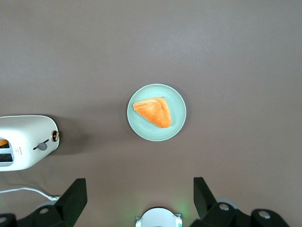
fingertips to the triangular pastry seen at <154, 111>, forward component along the tool axis only in cm? Roughly is fine. 44
how much sideways and how much vertical for the gripper to target the triangular pastry seen at <154, 111>
(Unit: cm) Roughly is fine. Count right and up as positive. (+1, +0)
